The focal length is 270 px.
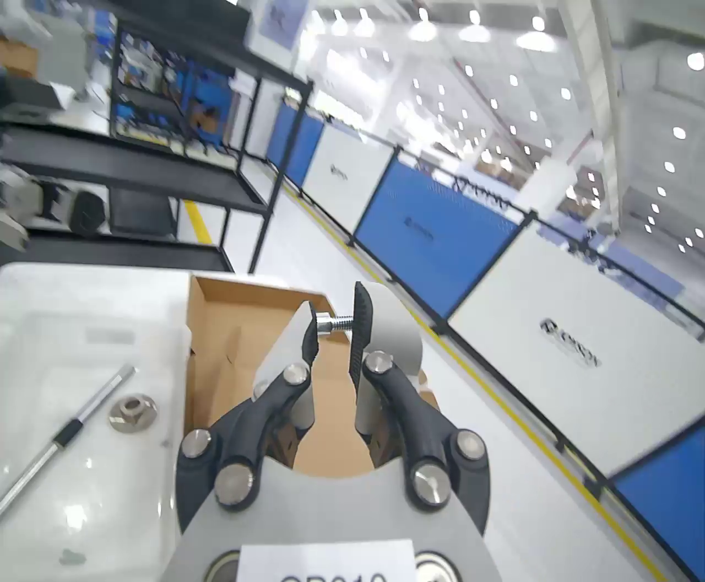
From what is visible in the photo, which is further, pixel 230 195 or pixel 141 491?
pixel 230 195

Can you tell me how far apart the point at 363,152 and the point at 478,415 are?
2.27 meters

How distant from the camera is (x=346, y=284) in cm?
210.3

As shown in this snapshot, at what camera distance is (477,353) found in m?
1.98

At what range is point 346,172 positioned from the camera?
2.62 meters

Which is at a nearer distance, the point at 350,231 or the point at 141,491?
the point at 141,491

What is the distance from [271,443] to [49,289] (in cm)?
61.8

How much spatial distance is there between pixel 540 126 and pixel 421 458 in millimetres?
4864

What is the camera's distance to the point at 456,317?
6.932 feet

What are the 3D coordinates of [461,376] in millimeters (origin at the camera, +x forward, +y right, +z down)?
(1750, 779, 612)

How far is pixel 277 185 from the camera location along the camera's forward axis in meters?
0.74

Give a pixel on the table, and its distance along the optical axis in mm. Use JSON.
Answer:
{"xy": [54, 286], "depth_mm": 450}

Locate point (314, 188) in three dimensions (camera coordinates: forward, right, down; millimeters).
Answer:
(2975, -334, -1060)

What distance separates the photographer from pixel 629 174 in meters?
3.02

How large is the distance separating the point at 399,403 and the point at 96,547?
15.04 inches

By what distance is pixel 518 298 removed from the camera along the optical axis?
1.74 meters

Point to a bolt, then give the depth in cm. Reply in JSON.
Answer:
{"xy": [334, 322], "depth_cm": 11.9}

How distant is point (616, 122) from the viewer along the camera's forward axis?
8.452 ft

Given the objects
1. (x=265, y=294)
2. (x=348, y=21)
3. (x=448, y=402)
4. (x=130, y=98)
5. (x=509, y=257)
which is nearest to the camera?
(x=265, y=294)
